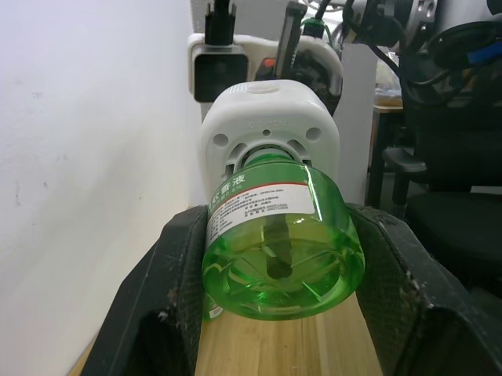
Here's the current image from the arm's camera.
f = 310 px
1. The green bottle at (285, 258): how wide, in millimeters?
38 millimeters
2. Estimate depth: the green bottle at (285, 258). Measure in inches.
2.9 inches
